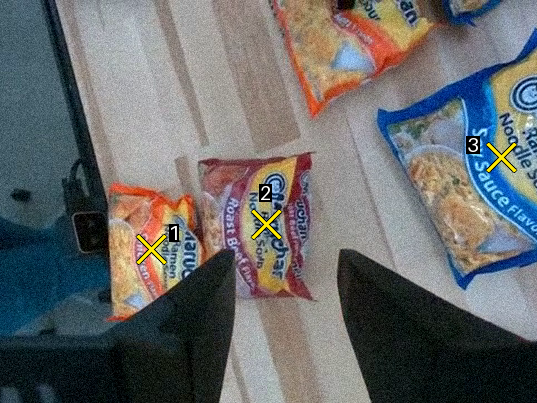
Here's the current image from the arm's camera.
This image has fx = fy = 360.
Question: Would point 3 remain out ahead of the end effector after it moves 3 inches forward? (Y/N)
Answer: Y

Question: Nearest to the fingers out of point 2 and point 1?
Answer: point 2

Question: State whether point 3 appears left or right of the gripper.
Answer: right

